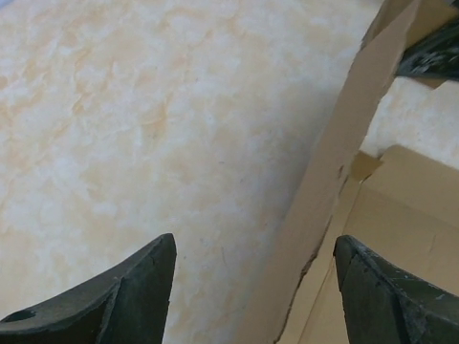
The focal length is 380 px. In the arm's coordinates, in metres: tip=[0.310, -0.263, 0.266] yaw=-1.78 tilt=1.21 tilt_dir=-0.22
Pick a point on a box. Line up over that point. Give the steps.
Box: pixel (453, 229)
Going straight down, the gripper lands at: (260, 295)
Offset right in the picture ≈ 0.213 m
Offset up in the picture ≈ 0.070 m
Picture right, in the arm's axes = (cos(yaw), sin(yaw)) = (cos(-1.78), sin(-1.78)) = (-0.208, -0.978)
Picture up, in the arm's axes = (-sin(yaw), cos(yaw)) = (0.978, -0.208)
Move = offset right · picture right + offset up · picture up = 0.213 · (-0.208, -0.978) + 0.070 · (0.978, -0.208) = (0.024, -0.223) m
New position = tip + move = (0.310, -0.263) + (0.024, -0.223) = (0.334, -0.486) m
Length of the move = √(0.024² + (-0.223)²) = 0.224 m
Lined up to begin with (within 0.02 m)? 0.224 ≥ 0.02, so no
